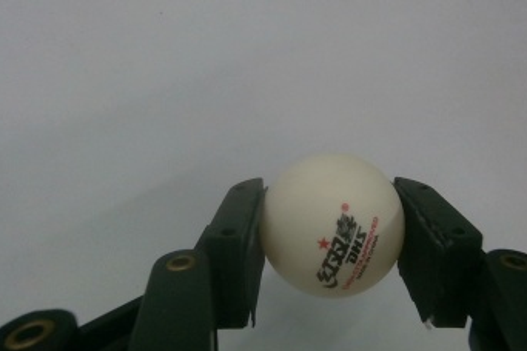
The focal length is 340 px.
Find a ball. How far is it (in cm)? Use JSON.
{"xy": [333, 225], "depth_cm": 6.9}
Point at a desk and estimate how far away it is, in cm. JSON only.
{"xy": [124, 93], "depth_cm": 17.6}
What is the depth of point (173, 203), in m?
0.155
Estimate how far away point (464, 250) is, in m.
0.061
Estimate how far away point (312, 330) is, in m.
0.141
